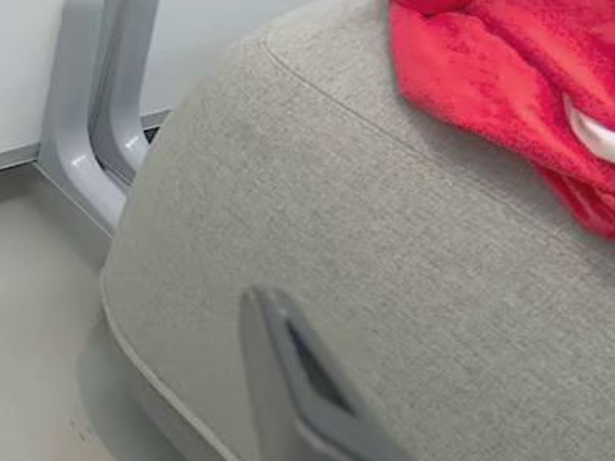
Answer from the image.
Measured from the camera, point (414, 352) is 38 cm away.
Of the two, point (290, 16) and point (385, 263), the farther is point (290, 16).
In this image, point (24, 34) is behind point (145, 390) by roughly 11 cm.
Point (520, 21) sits 40 cm from the camera.
